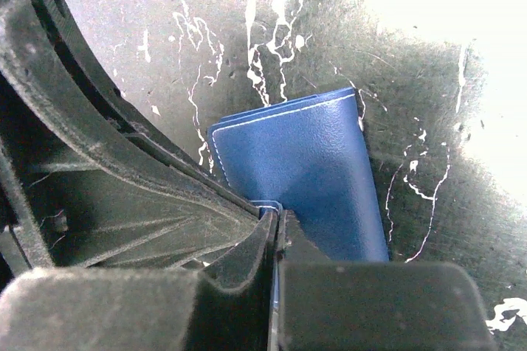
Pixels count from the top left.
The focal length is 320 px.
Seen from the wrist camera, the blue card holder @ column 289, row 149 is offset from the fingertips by 0.2 in to the right.
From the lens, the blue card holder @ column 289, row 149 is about 5.6 in away.
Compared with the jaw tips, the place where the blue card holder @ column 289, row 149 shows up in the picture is higher.
